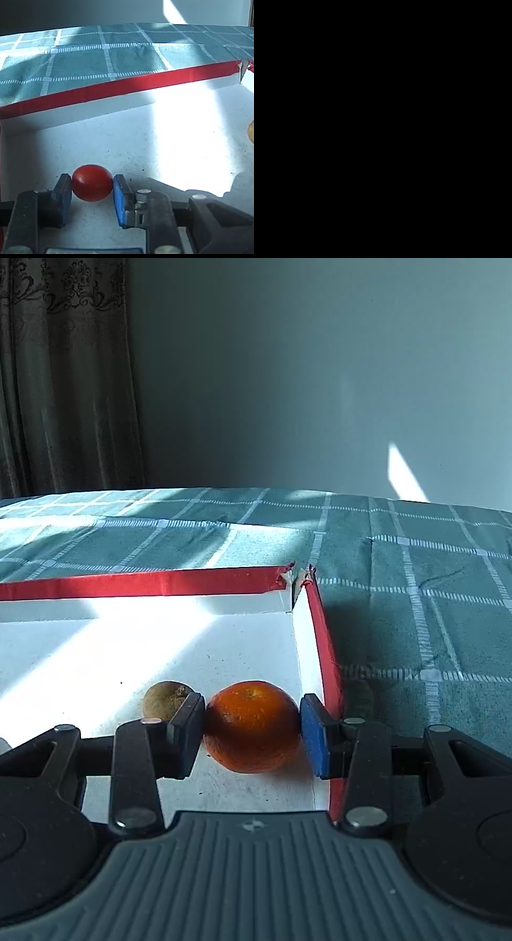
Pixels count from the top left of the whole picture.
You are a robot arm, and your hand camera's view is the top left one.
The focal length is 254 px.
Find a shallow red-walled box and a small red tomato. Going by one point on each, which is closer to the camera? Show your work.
Shallow red-walled box: at (117, 85), depth ~ 26.3 cm
Small red tomato: at (92, 182), depth ~ 15.0 cm
Depths: 15.0 < 26.3
Answer: small red tomato
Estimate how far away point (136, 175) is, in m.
0.198
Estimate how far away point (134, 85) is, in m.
0.268
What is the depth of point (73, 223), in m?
0.166
